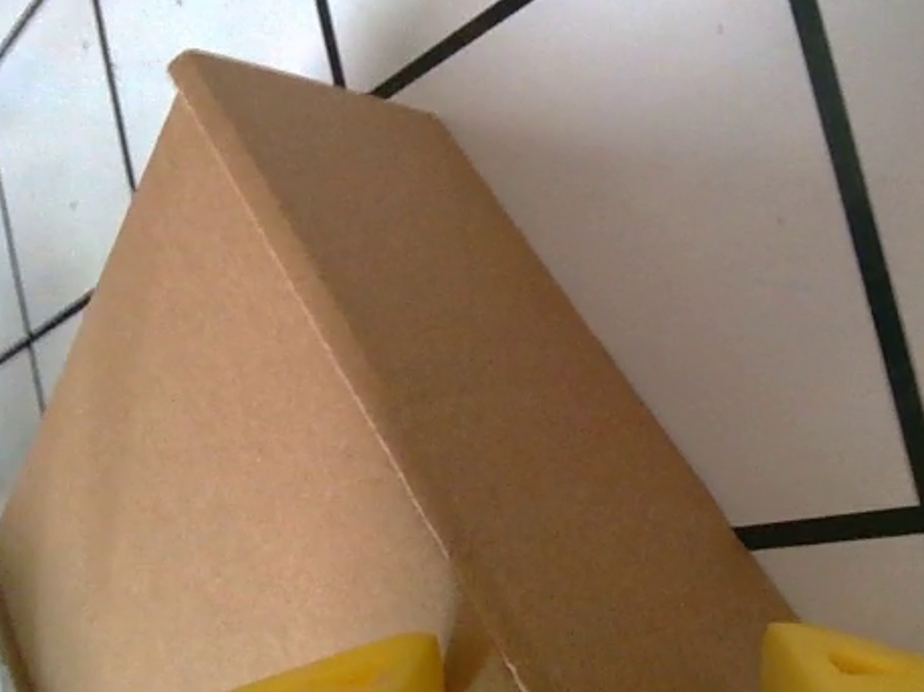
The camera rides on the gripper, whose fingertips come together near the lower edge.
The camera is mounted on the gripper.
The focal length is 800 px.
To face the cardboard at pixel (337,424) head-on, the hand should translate 3.3 centimetres to the left and 2.2 centimetres up.
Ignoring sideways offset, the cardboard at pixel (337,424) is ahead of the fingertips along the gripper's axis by 2.0 centimetres.
